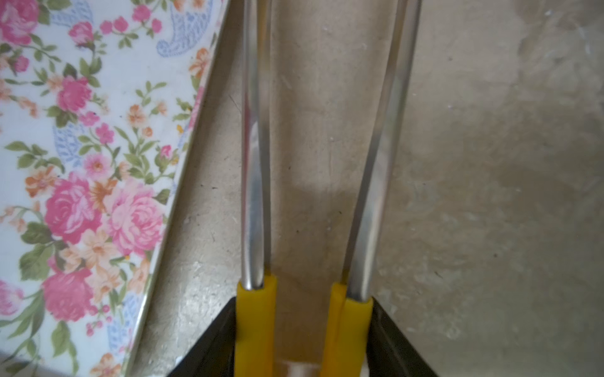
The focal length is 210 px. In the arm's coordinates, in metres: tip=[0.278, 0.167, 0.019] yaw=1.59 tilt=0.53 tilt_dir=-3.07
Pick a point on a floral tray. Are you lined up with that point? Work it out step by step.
Floral tray: pixel (105, 66)
Where the gripper would land: (302, 298)
Gap right in the image: about -0.101 m
Gap up in the image: about 0.108 m
Image right, in the arm's axes = (cos(yaw), sin(yaw)) = (cos(1.59), sin(1.59)) = (-0.019, 1.000)
Image up, in the arm's axes = (-sin(yaw), cos(yaw)) = (-1.000, -0.019)
Move = gap right * image right + gap up * image up = -0.101 * (-0.019, 1.000) + 0.108 * (-1.000, -0.019) = (-0.106, -0.103) m
Target = tip + move = (0.278, 0.167) + (-0.106, -0.103) = (0.172, 0.064) m
Length of the move = sqrt((-0.106)^2 + (-0.103)^2) = 0.148 m
Lined up (within 0.02 m)? 0.148 >= 0.02, so no
